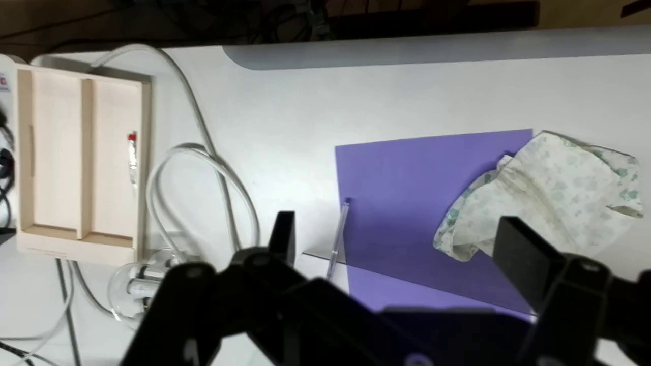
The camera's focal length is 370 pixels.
Question: Hey, how wide's the wooden tray? [metres] Leave out the unit.
Answer: 0.197

